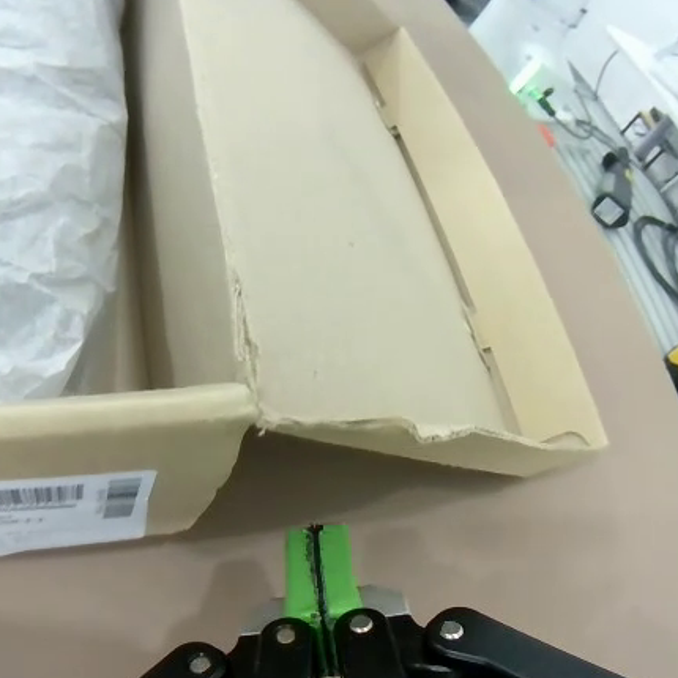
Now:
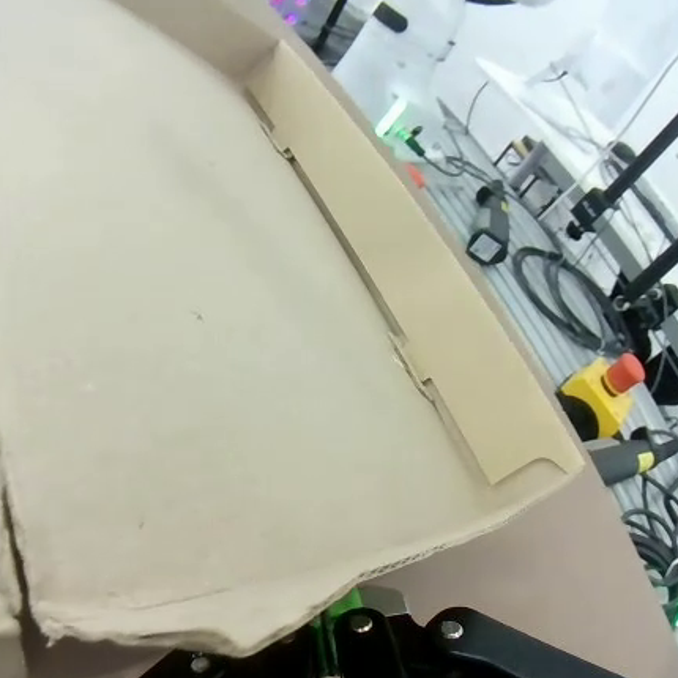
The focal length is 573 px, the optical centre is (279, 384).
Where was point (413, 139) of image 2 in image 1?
[545, 99]
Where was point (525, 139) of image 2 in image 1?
[653, 111]
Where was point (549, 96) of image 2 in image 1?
[677, 70]
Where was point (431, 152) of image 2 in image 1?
[561, 113]
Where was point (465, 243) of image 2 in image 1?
[590, 204]
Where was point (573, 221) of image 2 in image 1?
out of view
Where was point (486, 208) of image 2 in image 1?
[611, 173]
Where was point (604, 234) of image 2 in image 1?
out of view
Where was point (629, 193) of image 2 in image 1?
out of view
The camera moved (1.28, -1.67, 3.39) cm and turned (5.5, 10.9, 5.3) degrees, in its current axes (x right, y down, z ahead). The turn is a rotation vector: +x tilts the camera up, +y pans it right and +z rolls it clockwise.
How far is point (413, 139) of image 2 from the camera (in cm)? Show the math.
Same point in image 1: (545, 99)
Lens distortion: too large to triangulate
Depth by eye ≈ 70.6 cm
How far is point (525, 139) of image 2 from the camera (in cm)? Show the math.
Same point in image 1: (653, 111)
Lens distortion: too large to triangulate
Depth by eye ≈ 96.2 cm
